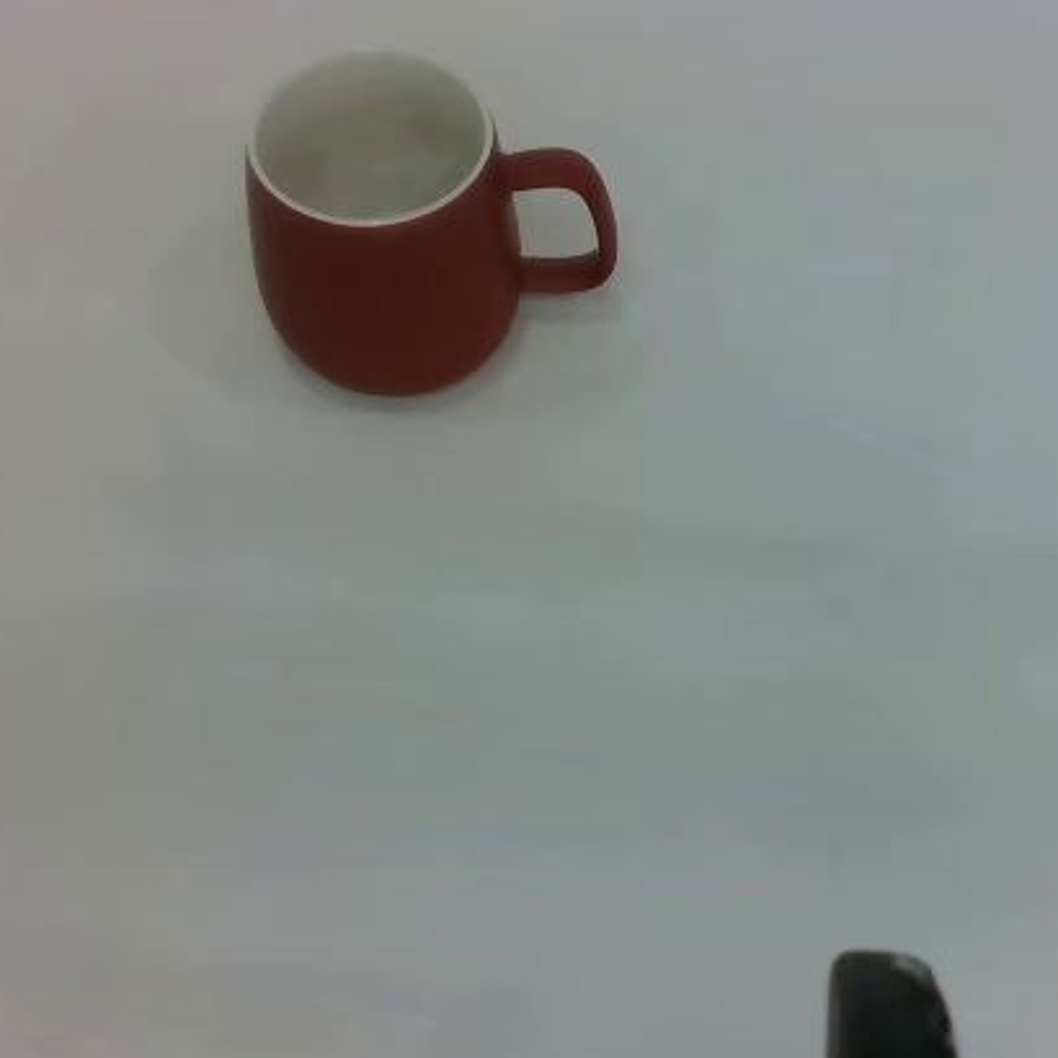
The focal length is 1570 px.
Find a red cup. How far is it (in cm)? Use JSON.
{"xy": [388, 233], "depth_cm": 49.7}
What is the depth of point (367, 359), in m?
0.549
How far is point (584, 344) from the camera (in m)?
0.593
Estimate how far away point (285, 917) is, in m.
0.483
